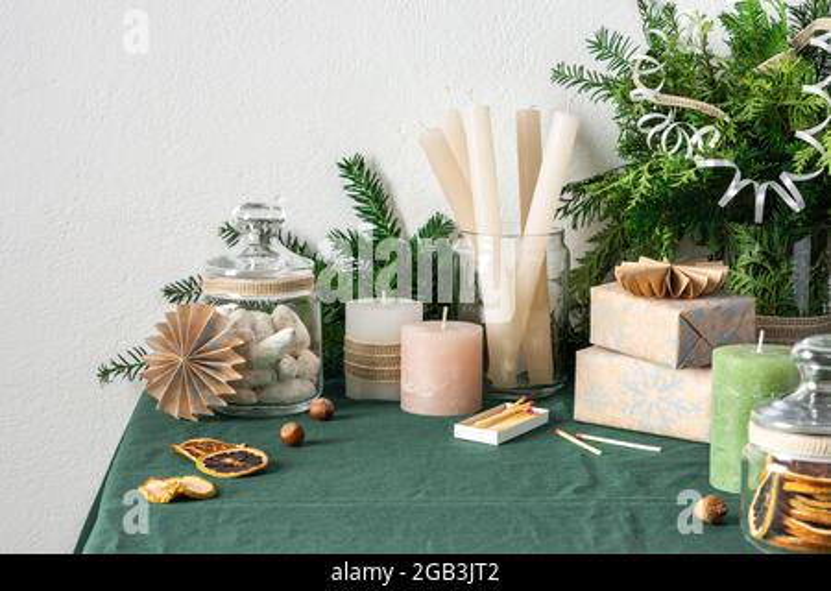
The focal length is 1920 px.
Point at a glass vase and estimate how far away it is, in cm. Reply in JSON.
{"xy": [517, 309], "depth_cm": 166.2}
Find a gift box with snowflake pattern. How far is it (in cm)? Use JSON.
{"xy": [641, 396], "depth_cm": 155.2}
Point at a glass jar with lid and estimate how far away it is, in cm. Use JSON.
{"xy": [268, 316], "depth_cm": 161.3}
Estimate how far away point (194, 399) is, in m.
1.59
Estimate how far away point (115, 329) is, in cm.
181.0
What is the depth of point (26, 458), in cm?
184.1
